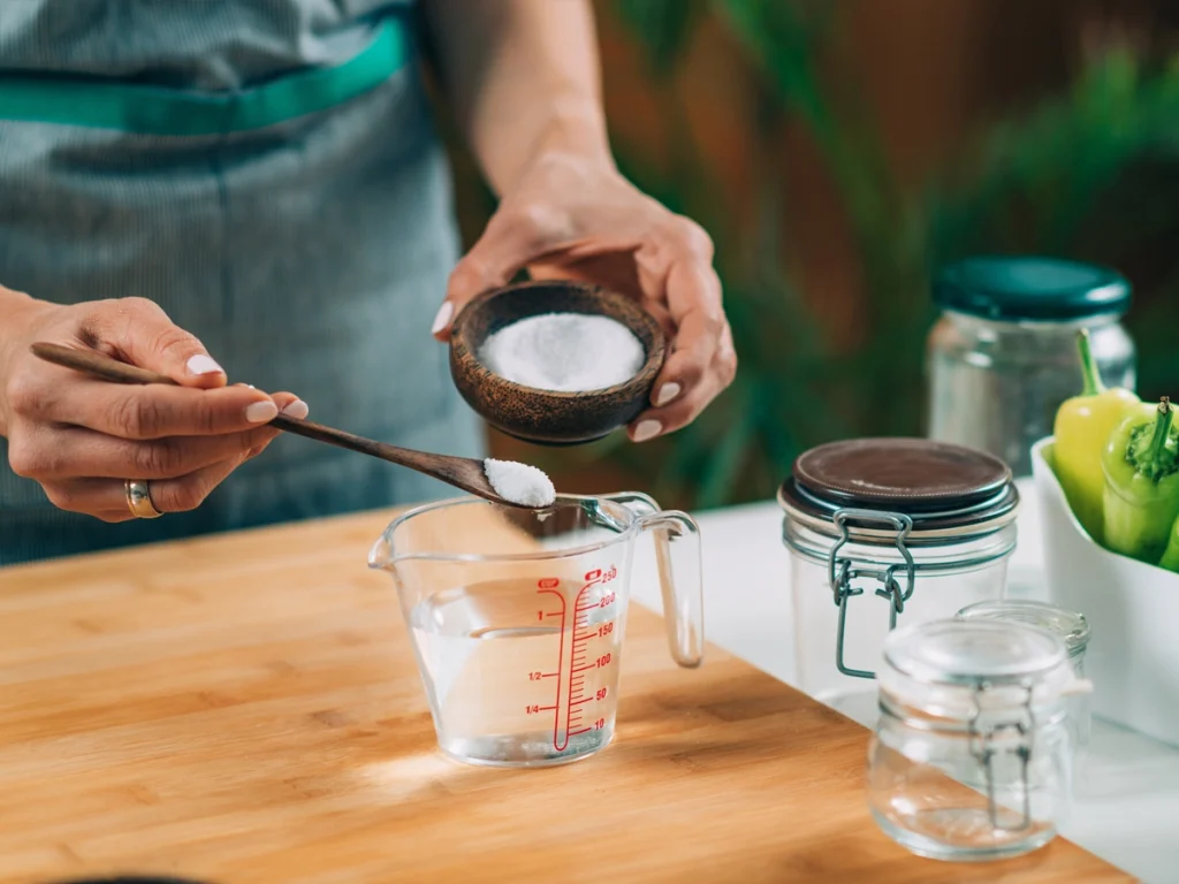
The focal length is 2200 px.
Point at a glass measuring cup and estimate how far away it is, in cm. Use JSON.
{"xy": [534, 617], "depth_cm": 81.2}
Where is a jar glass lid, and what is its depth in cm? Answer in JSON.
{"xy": [903, 484], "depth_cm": 84.6}
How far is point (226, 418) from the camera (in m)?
0.787
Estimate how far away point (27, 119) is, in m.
1.011
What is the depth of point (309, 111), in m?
1.078
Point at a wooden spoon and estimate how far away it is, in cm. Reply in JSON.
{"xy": [310, 431], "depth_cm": 79.9}
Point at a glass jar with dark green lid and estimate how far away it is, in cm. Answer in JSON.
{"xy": [1020, 348], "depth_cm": 106.6}
